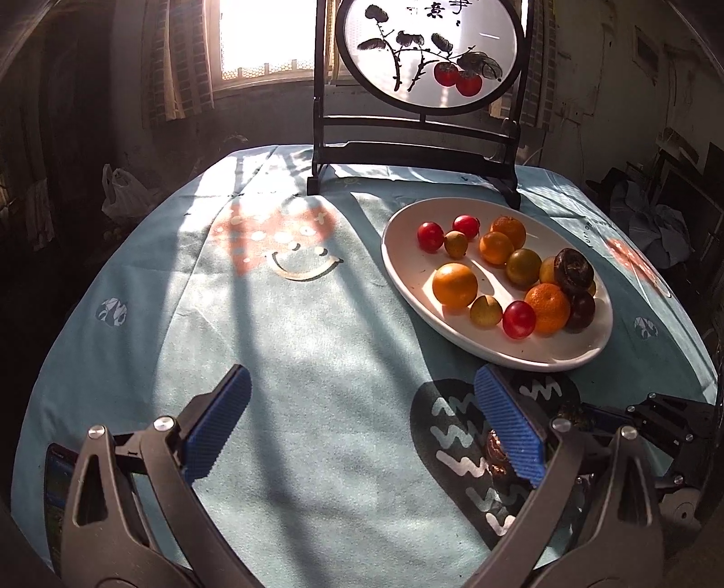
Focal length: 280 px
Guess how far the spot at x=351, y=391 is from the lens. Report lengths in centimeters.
Approximately 18.0 centimeters.
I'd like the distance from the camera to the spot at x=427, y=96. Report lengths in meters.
About 0.364 meters.
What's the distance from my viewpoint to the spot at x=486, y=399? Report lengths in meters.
I'd say 0.099 meters.
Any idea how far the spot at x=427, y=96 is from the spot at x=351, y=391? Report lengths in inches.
Approximately 17.2 inches.
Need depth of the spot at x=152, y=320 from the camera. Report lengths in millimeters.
202 millimeters, roughly.
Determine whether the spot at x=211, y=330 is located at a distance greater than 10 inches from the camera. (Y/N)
N
